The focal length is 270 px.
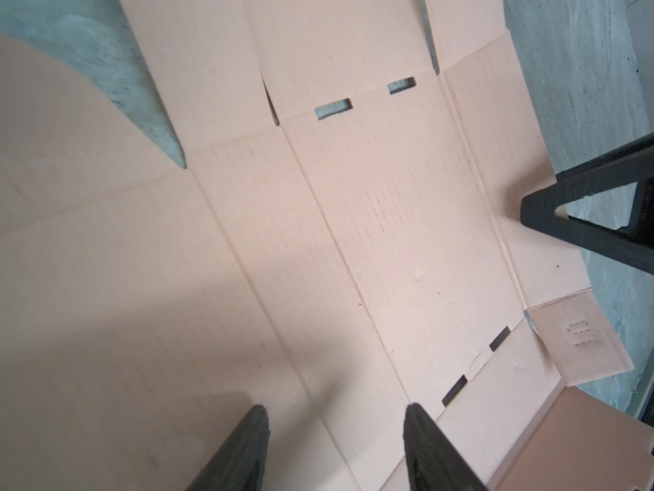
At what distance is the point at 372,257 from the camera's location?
0.12 meters

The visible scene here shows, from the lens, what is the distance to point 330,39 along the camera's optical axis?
12.5 cm

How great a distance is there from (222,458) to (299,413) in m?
0.04

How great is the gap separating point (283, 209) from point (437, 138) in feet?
0.31

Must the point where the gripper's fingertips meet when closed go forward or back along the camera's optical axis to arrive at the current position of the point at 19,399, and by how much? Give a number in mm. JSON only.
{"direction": "back", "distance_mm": 20}

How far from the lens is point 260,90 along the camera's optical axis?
10.9 cm

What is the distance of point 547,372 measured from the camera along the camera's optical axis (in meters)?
0.17

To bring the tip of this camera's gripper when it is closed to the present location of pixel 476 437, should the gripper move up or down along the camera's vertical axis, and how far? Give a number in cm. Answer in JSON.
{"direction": "down", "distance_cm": 3.9}

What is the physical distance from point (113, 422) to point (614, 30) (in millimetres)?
579

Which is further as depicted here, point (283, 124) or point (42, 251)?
point (283, 124)

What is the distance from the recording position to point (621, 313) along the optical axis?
0.27 meters

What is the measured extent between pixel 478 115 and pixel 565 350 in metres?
0.15

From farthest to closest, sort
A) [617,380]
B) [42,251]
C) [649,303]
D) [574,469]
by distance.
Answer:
[649,303], [617,380], [574,469], [42,251]

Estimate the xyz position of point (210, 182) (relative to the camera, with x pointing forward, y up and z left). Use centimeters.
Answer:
(9.8, 2.0, 4.0)

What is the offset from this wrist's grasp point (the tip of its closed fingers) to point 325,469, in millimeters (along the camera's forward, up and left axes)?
(12, -26, 3)

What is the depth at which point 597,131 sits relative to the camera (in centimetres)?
28.6

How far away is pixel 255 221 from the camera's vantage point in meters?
0.10

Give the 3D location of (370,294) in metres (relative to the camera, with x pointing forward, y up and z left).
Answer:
(0.121, -0.021, -0.020)

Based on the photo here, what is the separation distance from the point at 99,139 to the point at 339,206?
0.08 metres

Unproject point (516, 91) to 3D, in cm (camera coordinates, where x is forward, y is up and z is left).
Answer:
(16.4, 8.5, -11.3)

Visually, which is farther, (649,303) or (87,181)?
(649,303)

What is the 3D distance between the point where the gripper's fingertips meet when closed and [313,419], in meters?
0.02

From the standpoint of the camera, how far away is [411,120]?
5.56 inches

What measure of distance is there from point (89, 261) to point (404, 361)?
0.400 ft

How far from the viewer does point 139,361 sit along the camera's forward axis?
0.274 ft

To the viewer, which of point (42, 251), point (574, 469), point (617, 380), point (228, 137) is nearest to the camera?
point (42, 251)
